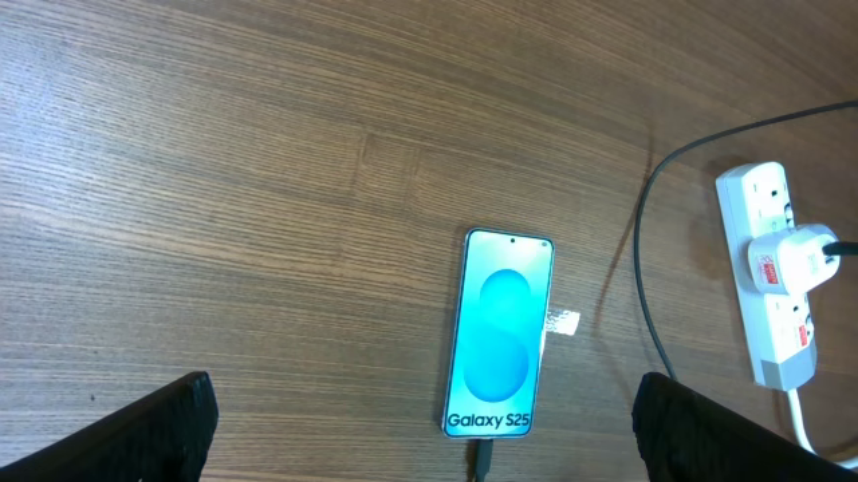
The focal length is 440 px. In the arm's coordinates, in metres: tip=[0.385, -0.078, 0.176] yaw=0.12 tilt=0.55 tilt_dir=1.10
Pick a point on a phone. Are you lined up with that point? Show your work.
Phone: at (507, 261)
Going straight down, the gripper lands at: (330, 293)
Gap right in the picture ≈ 0.122 m
Gap up in the picture ≈ 0.020 m
Picture right, in the arm's axes = (cos(yaw), sin(yaw)) = (cos(0.12), sin(0.12)) = (0.993, 0.120)
Picture up, in the arm's axes = (-sin(yaw), cos(yaw)) = (-0.120, 0.993)
Move = gap right × picture right + gap up × picture up = 0.122 × (0.993, 0.120) + 0.020 × (-0.120, 0.993) = (0.119, 0.034) m
Target = tip + move = (0.385, -0.078) + (0.119, 0.034) = (0.504, -0.044) m
Length of the move = √(0.119² + 0.034²) = 0.124 m
Lined up (within 0.02 m)? 0.124 ≥ 0.02, so no
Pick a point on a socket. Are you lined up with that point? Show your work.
Socket: at (755, 202)
Going straight down, the gripper lands at: (330, 293)
Gap right in the picture ≈ 0.352 m
Gap up in the picture ≈ 0.068 m
Picture right, in the arm's axes = (cos(yaw), sin(yaw)) = (cos(0.12), sin(0.12)) = (0.993, 0.120)
Picture up, in the arm's axes = (-sin(yaw), cos(yaw)) = (-0.120, 0.993)
Move = gap right × picture right + gap up × picture up = 0.352 × (0.993, 0.120) + 0.068 × (-0.120, 0.993) = (0.341, 0.110) m
Target = tip + move = (0.385, -0.078) + (0.341, 0.110) = (0.726, 0.032) m
Length of the move = √(0.341² + 0.110²) = 0.358 m
Lined up (within 0.02 m)? 0.358 ≥ 0.02, so no
